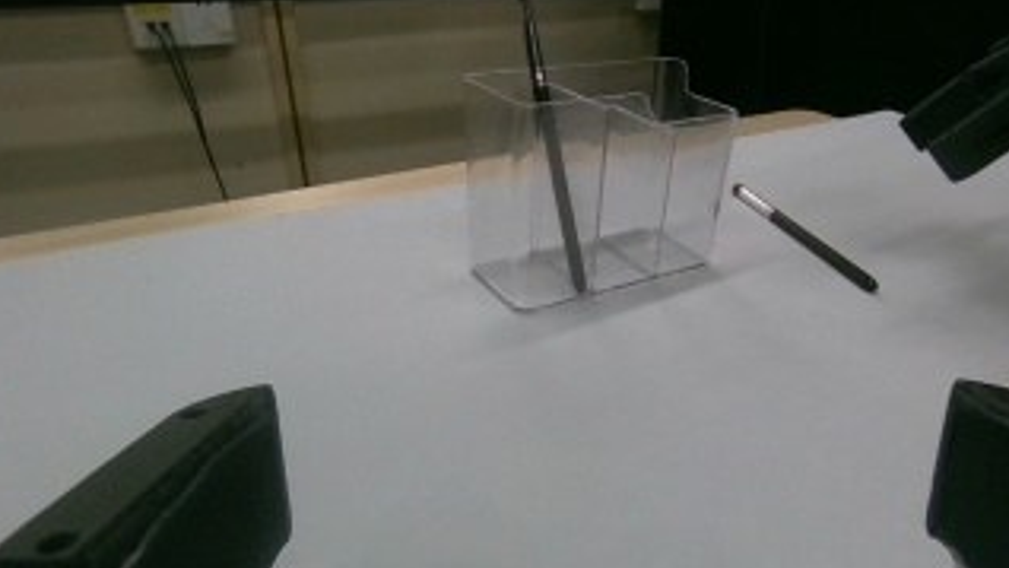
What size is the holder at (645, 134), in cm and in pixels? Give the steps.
Real size ≈ 13.1 cm
Edges: (471, 193), (724, 173)
Size in the image = √((724 − 471)² + (193 − 173)²) = 254 px
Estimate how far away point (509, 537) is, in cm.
22.3
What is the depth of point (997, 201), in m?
0.490
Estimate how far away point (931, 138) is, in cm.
39.3
